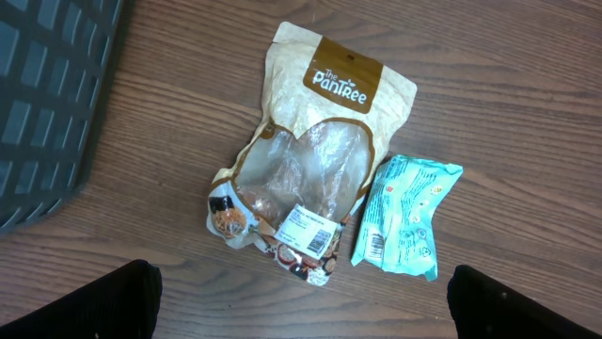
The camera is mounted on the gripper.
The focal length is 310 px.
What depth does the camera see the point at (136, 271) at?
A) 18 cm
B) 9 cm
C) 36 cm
B
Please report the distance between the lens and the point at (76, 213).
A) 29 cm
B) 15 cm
A
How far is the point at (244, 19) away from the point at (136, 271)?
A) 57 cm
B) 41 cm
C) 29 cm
C
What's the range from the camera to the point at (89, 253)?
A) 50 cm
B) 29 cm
B
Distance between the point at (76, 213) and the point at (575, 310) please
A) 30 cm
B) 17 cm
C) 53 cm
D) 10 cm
C
